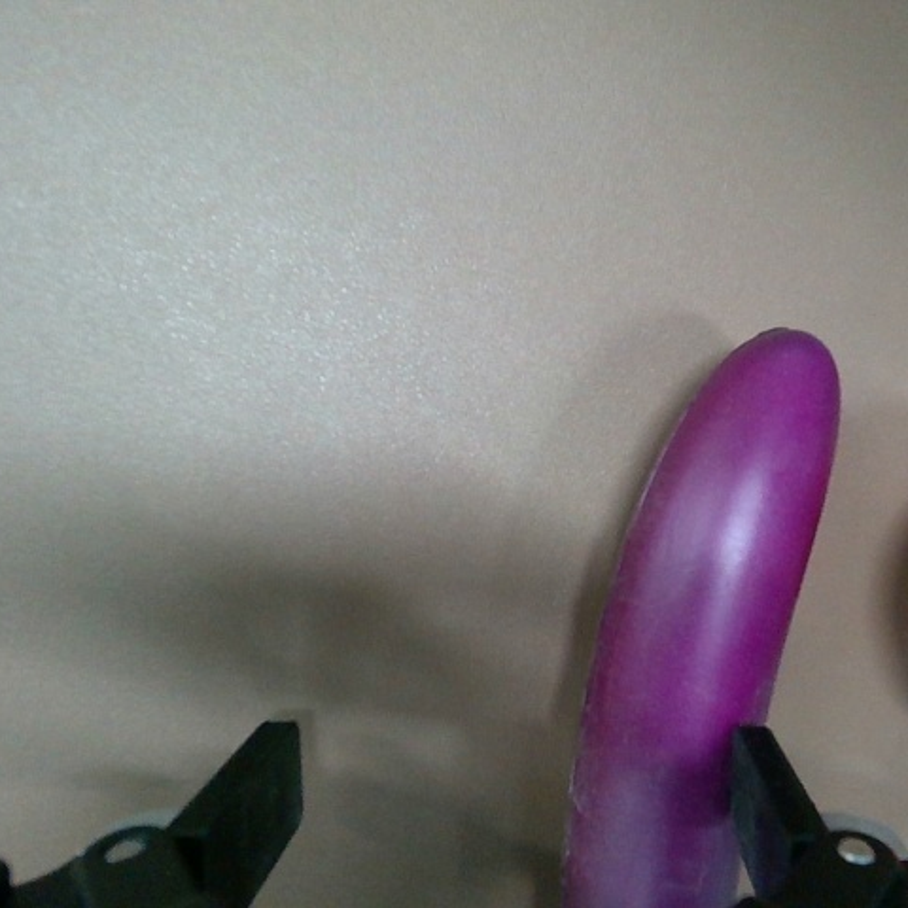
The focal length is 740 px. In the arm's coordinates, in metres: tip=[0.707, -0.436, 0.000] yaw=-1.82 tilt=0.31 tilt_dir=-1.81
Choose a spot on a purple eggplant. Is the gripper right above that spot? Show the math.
Purple eggplant: pixel (695, 625)
Spot straight below the gripper: (512, 730)
Error right in the picture ≈ 0.029 m
Error up in the picture ≈ 0.031 m
Picture right, in the arm's axes = (cos(yaw), sin(yaw)) = (cos(-1.82), sin(-1.82)) = (-0.247, -0.969)
Picture up, in the arm's axes = (-sin(yaw), cos(yaw)) = (0.969, -0.247)
Move = error right × picture right + error up × picture up = 0.029 × (-0.247, -0.969) + 0.031 × (0.969, -0.247) = (0.023, -0.036) m
New position = tip + move = (0.707, -0.436) + (0.023, -0.036) = (0.730, -0.472) m
Distance to move = √(0.023² + (-0.036)²) = 0.043 m
Lined up (within 0.02 m)? 0.043 ≥ 0.02, so no
